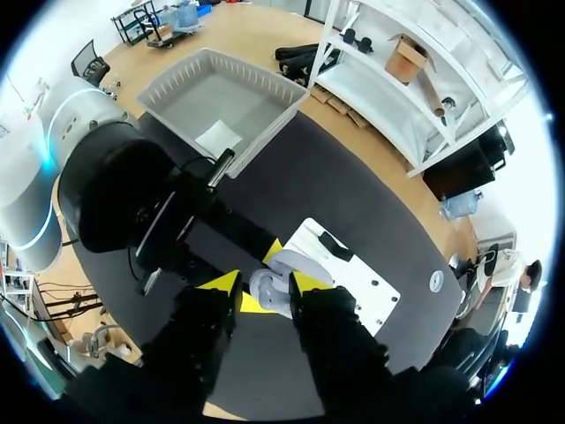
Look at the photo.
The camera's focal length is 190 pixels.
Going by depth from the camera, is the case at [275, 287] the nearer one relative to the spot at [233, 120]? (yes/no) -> yes
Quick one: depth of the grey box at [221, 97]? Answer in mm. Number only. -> 401
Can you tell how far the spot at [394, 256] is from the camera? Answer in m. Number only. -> 0.34
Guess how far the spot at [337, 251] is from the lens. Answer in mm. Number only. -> 312
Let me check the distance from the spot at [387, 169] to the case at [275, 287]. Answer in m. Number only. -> 1.49
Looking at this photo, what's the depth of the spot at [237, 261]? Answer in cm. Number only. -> 32
